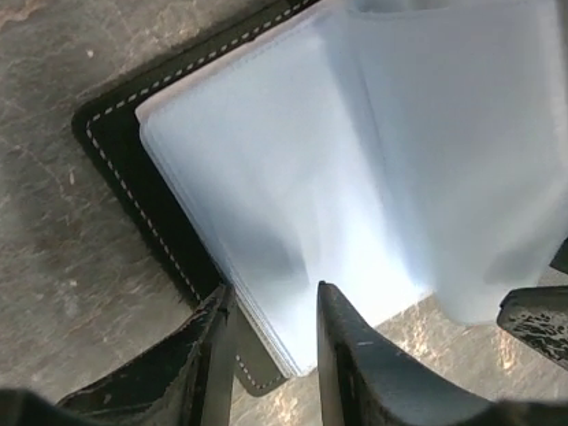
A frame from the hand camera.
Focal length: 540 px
Report the depth value at the surface at <245, 265>. Give it in millimeters. Leave out the unit.
146

is the surface at <238, 4> further away than 200 millimeters from cam
(Y/N)
N.

Please report the distance between the lens and the surface at <85, 259>. Give it in millimeters. Leave out the unit.
135

Could you check if the surface at <231, 92> is closer to the camera than 76 millimeters? (Y/N)
N.

how far is it the surface at <448, 352> to the surface at <85, 259>
Give it in millimeters. Leave out the unit.
141

From this vantage point, how far off is the surface at <448, 352>? Give it in millimeters. Leave out the unit.
207

Find the distance between the surface at <315, 385> and the surface at <245, 265>. Give it in millimeters. Leave out the unit.
62

